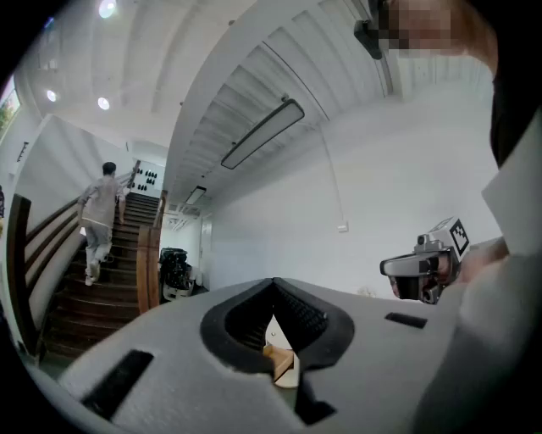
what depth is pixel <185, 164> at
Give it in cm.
195.6
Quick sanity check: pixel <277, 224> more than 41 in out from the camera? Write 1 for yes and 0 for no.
1
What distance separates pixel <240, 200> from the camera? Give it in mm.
2332
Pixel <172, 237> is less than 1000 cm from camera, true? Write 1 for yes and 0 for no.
1
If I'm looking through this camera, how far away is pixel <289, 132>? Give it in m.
1.502
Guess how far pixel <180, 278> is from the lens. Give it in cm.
256.9
